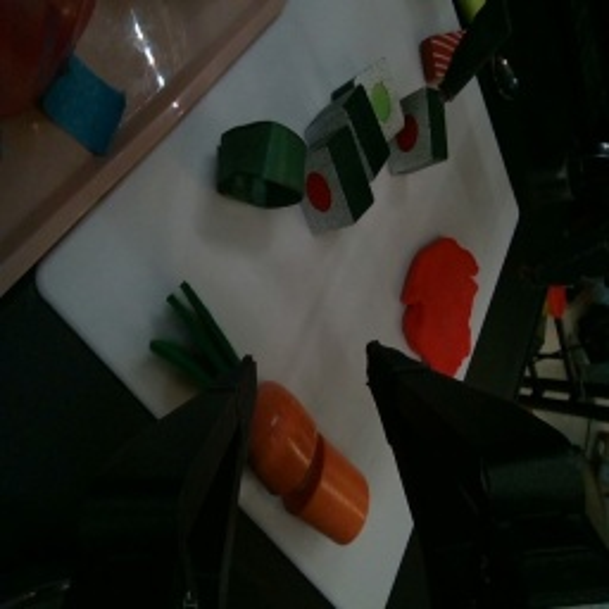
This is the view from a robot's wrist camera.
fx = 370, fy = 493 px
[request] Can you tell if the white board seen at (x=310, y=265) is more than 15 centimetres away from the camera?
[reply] Yes
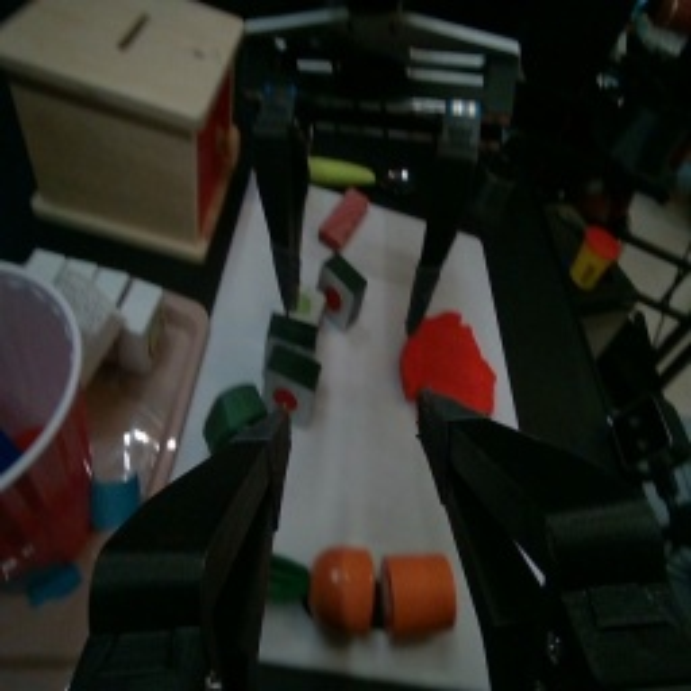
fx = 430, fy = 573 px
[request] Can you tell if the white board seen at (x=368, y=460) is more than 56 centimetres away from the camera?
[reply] No
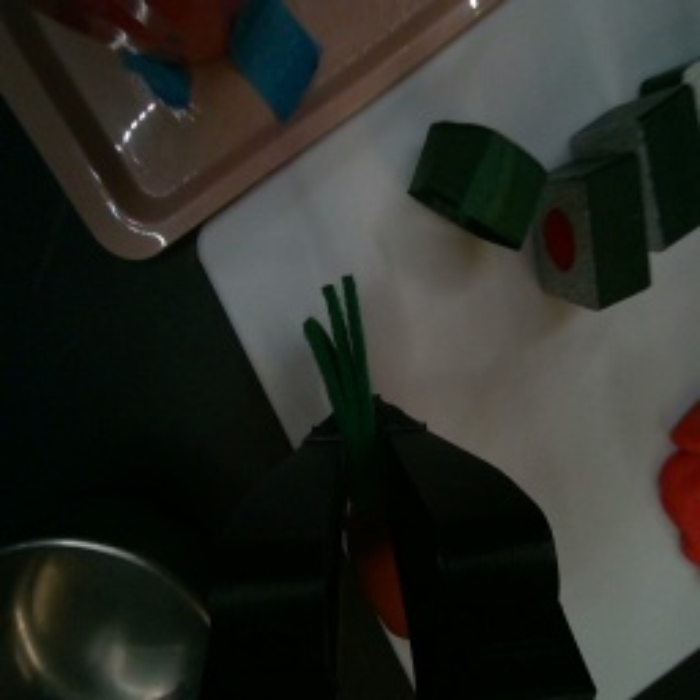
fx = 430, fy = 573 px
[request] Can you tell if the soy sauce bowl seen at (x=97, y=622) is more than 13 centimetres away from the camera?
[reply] Yes
